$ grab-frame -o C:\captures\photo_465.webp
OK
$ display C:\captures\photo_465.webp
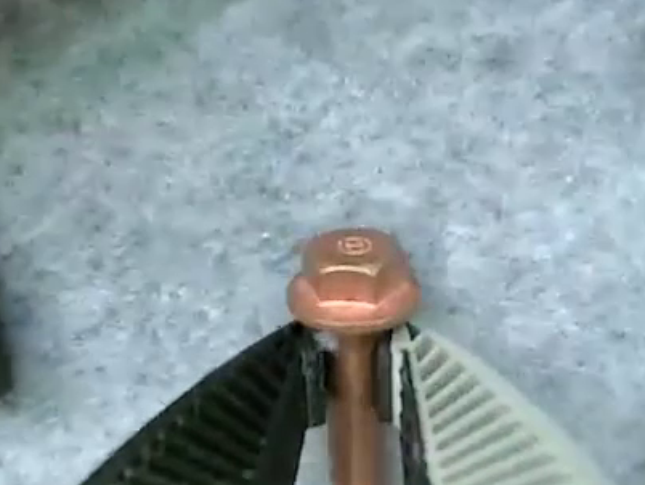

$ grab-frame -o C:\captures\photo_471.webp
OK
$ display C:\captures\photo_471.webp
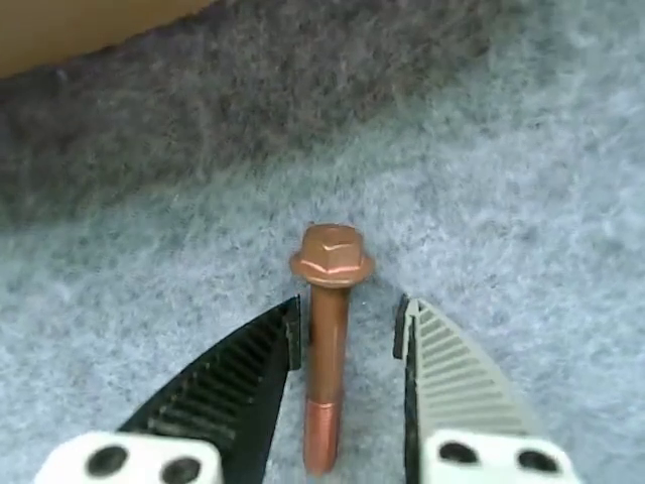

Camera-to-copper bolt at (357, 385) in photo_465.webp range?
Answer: 12.0 cm.
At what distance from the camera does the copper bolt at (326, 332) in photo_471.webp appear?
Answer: 11.4 cm.
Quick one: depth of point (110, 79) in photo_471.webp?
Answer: 9.8 cm.
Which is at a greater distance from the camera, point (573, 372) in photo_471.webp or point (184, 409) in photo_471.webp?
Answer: Point (573, 372) in photo_471.webp.
